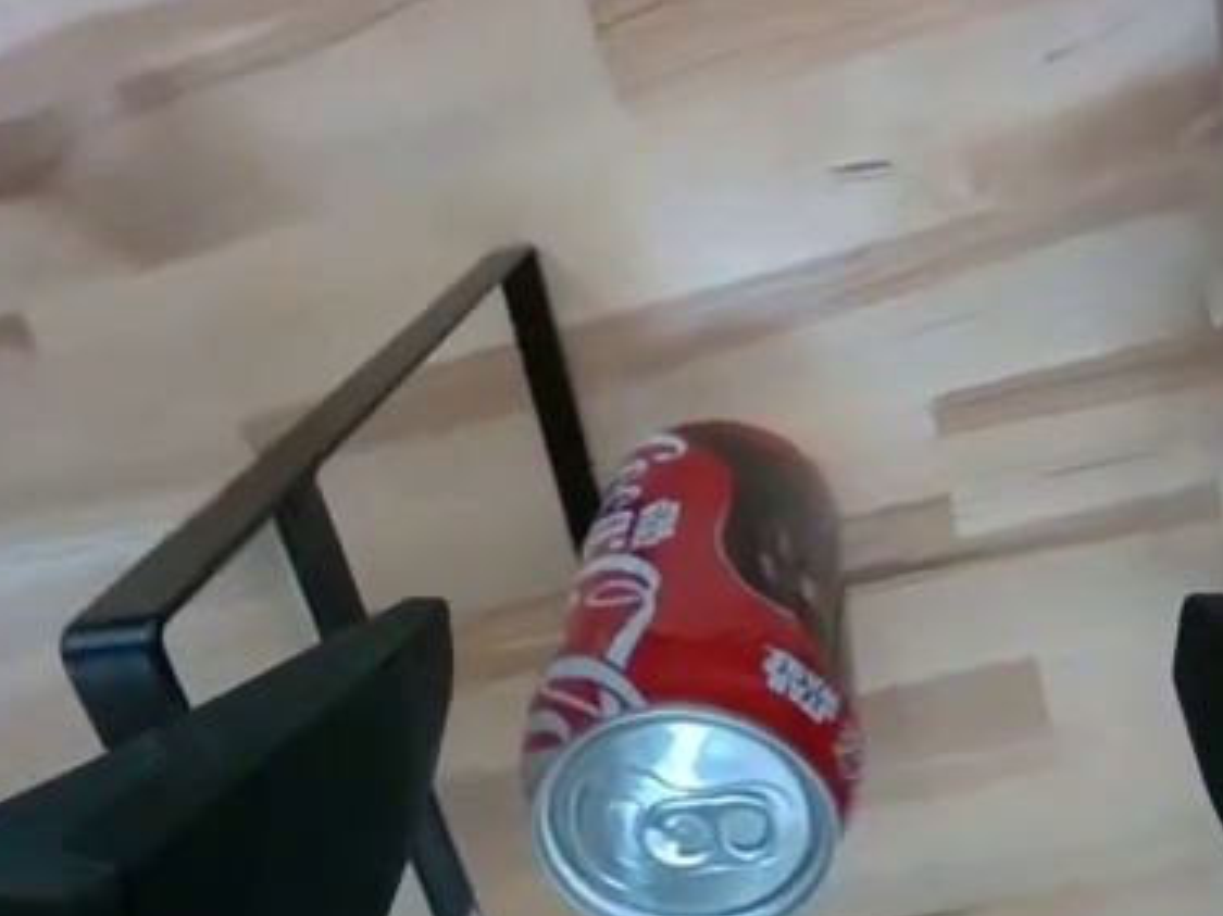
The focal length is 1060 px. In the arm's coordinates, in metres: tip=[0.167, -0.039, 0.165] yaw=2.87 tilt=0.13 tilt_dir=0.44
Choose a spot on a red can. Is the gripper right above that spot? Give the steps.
Red can: pixel (689, 731)
Where the gripper would land: (853, 250)
Gap right in the image ≈ -0.025 m
Gap up in the image ≈ -0.053 m
Image right, in the arm's axes = (cos(yaw), sin(yaw)) = (cos(2.87), sin(2.87)) = (-0.963, 0.268)
Image up, in the arm's axes = (-sin(yaw), cos(yaw)) = (-0.268, -0.963)
Move = gap right × image right + gap up × image up = -0.025 × (-0.963, 0.268) + (-0.053) × (-0.268, -0.963) = (0.038, 0.044) m
Target = tip + move = (0.167, -0.039) + (0.038, 0.044) = (0.205, 0.005) m
Length of the move = √(0.038² + 0.044²) = 0.058 m
Lined up (within 0.02 m)? 0.058 ≥ 0.02, so no
